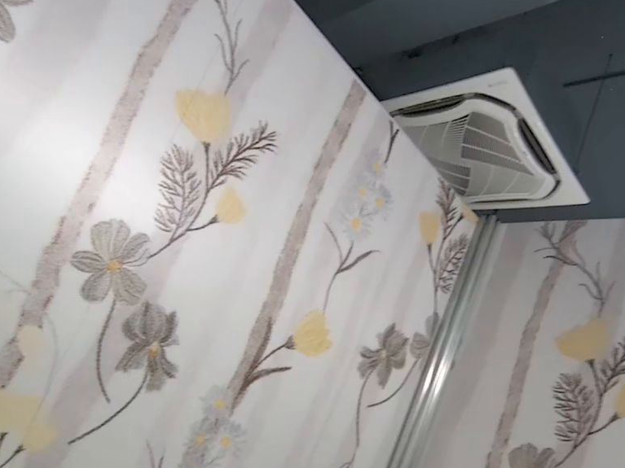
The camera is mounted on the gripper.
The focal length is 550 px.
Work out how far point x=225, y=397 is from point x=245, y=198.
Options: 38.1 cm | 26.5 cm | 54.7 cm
26.5 cm
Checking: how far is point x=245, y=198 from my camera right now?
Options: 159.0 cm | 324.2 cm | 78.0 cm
78.0 cm
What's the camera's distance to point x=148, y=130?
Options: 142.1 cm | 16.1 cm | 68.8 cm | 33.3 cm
68.8 cm
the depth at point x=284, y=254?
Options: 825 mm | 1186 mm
825 mm
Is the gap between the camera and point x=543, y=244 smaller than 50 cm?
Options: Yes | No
No
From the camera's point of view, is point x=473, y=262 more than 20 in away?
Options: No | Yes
Yes
